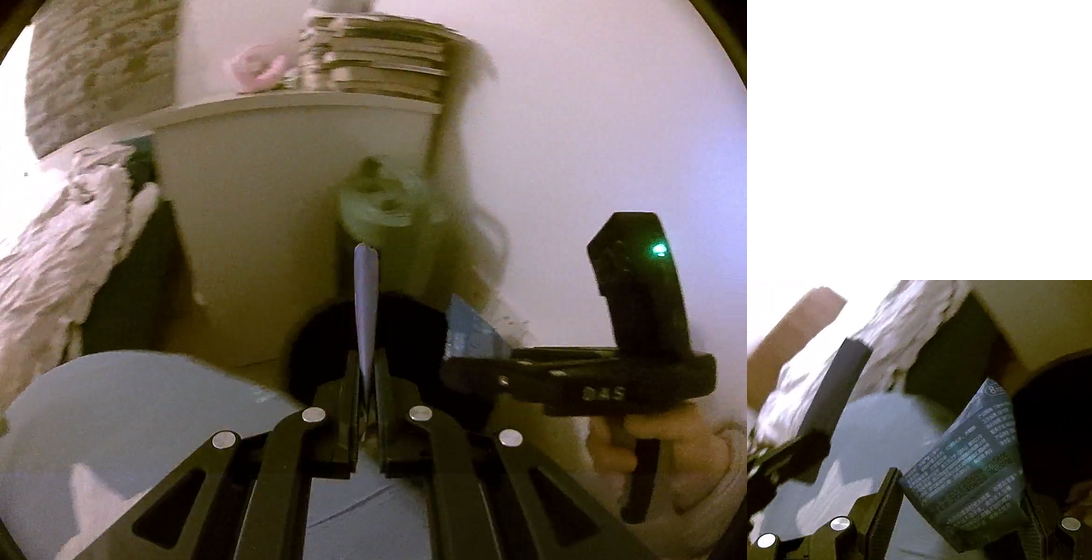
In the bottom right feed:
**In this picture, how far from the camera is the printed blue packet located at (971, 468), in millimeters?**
99 millimeters

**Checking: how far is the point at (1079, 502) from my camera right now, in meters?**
0.358 meters

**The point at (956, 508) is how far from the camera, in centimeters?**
10.0 centimeters

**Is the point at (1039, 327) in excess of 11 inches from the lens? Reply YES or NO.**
YES

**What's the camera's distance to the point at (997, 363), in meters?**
1.042 meters

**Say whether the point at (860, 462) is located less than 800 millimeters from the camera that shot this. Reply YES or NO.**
YES

